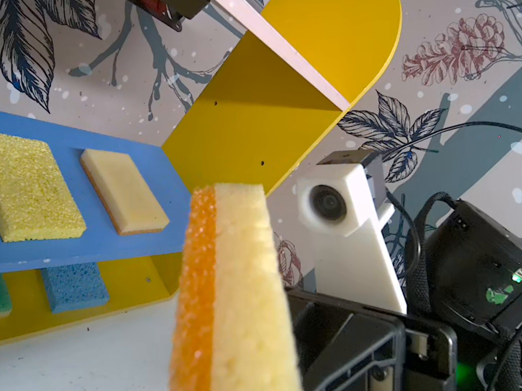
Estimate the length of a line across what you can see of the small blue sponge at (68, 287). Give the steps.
Physical size ~ 7.5 cm
Edge pixels: (46, 291), (104, 282)
Apparent size = sqrt((104 - 46)**2 + (291 - 282)**2) = 59 px
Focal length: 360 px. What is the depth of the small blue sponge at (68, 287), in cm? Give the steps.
Depth = focal length * physical size / apparent size = 360 * 7.5 / 59 = 45.8 cm
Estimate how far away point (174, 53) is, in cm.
75.7
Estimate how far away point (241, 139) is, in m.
0.543
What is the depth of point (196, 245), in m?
0.079
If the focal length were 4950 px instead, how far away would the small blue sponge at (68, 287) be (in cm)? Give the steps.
Depth = focal length * physical size / apparent size = 4950 * 7.5 / 59 = 629.2 cm
